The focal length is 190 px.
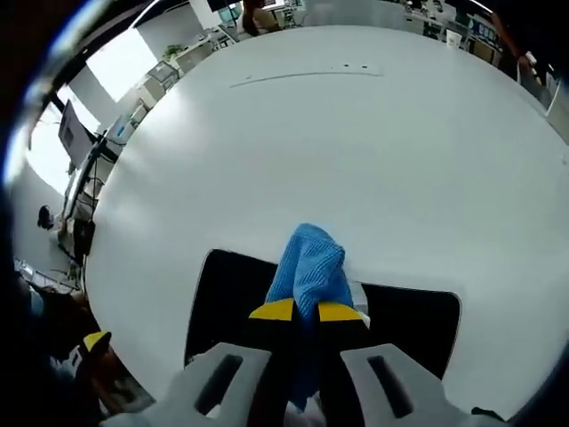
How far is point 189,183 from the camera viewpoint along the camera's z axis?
206 mm

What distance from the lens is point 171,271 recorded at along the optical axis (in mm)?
166

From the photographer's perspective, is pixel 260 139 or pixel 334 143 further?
pixel 260 139

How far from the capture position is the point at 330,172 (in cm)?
16.9

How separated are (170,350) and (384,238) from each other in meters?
0.247

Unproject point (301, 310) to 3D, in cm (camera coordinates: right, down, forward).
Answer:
(0.4, 5.0, 9.0)

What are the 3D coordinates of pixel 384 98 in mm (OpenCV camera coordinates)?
(124, -163, 198)

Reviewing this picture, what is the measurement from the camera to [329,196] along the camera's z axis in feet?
0.526

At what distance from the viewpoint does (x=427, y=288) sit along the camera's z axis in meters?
0.113

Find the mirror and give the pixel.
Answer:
[222,298]

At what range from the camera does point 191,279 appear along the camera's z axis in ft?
0.518

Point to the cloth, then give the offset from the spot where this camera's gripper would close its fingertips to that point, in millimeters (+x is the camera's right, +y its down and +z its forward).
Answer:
(310,267), offset (-3, -28, -32)

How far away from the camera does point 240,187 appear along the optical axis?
0.184 m

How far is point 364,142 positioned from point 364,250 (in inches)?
4.39

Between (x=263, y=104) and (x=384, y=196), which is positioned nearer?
(x=384, y=196)

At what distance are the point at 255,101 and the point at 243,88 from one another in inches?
2.93

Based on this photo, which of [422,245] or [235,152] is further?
[235,152]

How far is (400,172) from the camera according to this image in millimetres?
155

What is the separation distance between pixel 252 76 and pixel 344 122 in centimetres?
24.0
